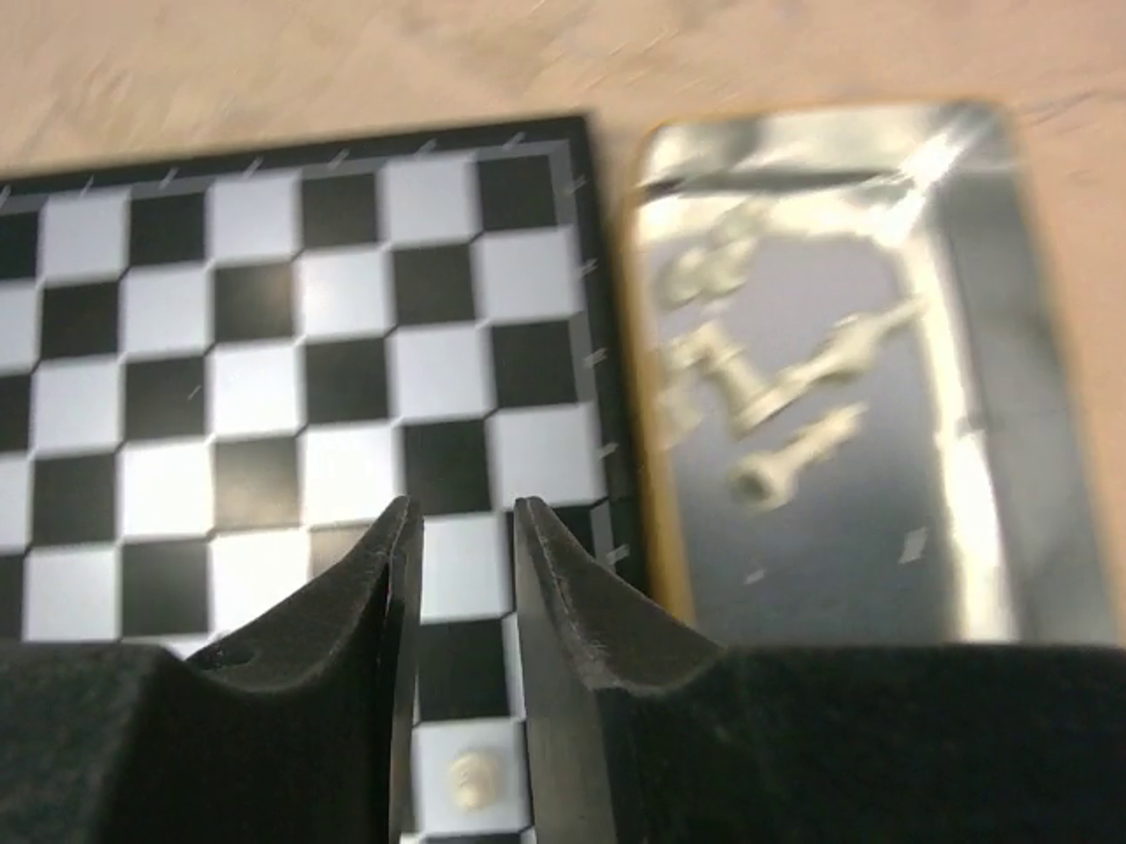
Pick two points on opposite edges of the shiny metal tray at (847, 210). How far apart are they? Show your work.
True size ≈ 13.2 cm
Edge pixels: (639, 407), (1061, 365)
Size in pixels = √((1061 − 639)² + (407 − 365)²) = 424 px
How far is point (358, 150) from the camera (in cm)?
27.4
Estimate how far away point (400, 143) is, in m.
0.274
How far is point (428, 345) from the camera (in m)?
0.258
